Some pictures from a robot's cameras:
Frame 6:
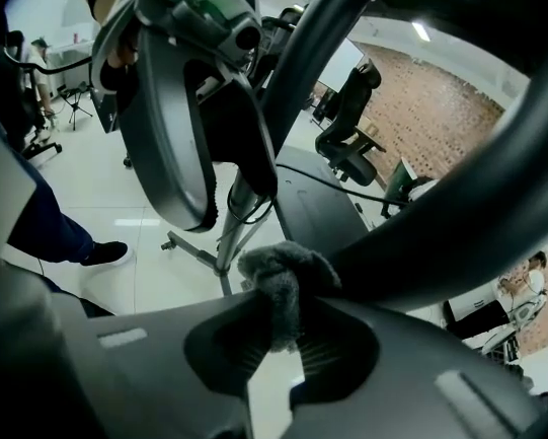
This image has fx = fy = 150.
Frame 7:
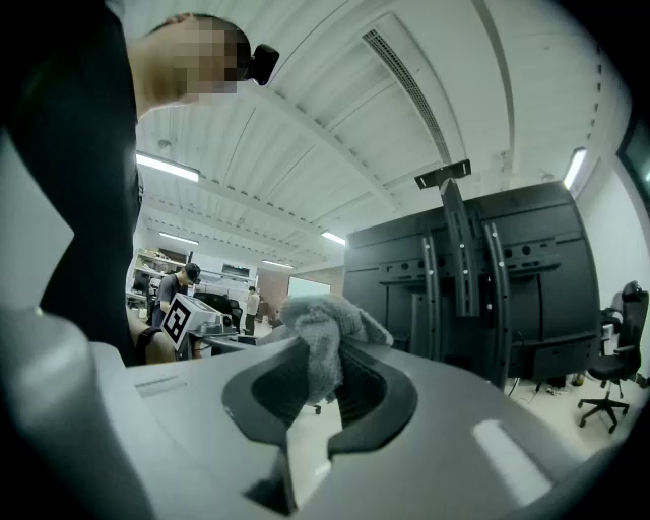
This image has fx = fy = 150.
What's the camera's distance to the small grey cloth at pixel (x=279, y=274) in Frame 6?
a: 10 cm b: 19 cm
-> a
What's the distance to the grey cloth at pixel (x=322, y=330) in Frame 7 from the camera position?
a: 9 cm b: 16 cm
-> a
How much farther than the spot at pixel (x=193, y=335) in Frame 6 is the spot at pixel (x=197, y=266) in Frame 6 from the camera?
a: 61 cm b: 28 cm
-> a
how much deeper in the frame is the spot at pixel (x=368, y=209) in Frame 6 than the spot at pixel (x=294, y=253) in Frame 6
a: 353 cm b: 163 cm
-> b
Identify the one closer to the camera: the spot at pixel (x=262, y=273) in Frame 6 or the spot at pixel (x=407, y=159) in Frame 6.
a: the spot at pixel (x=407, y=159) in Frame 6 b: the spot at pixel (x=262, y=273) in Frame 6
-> b
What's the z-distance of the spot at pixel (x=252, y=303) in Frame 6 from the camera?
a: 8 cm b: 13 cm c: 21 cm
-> a
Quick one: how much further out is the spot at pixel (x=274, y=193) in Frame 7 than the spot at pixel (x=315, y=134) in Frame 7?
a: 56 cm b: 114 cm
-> b
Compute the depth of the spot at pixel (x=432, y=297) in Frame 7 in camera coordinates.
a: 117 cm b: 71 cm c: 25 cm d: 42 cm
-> d
